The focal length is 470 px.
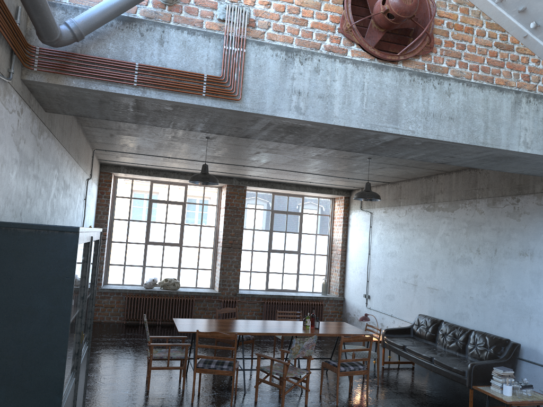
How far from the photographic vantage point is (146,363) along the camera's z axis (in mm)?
8226

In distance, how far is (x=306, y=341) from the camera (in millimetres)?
6511

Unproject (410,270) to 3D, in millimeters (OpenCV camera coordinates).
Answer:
(3034, 1468, 10290)

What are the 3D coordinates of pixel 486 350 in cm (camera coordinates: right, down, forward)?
(336, 230, 735)

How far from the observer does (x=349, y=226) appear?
1339 centimetres

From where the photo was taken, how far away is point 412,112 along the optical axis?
468 cm

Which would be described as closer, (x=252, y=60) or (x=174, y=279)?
(x=252, y=60)

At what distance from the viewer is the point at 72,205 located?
24.2ft

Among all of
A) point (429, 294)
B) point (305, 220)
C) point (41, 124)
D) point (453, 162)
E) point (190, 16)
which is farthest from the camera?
point (305, 220)

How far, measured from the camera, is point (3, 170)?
3476 mm

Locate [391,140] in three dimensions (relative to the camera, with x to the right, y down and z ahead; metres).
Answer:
(1.25, -0.66, 4.91)

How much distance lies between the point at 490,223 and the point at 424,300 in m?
2.39

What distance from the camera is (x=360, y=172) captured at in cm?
1020

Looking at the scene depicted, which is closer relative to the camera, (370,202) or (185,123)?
(185,123)

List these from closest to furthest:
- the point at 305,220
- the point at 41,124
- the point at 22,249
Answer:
the point at 22,249 < the point at 41,124 < the point at 305,220

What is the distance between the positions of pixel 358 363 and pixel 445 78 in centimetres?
442

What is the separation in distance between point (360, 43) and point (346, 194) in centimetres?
903

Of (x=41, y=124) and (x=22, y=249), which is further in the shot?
(x=41, y=124)

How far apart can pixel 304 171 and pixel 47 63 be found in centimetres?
739

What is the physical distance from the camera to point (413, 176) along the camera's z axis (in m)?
10.3

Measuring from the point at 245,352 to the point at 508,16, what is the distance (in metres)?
7.39

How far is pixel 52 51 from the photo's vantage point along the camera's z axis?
3758 mm

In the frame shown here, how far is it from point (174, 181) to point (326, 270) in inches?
204
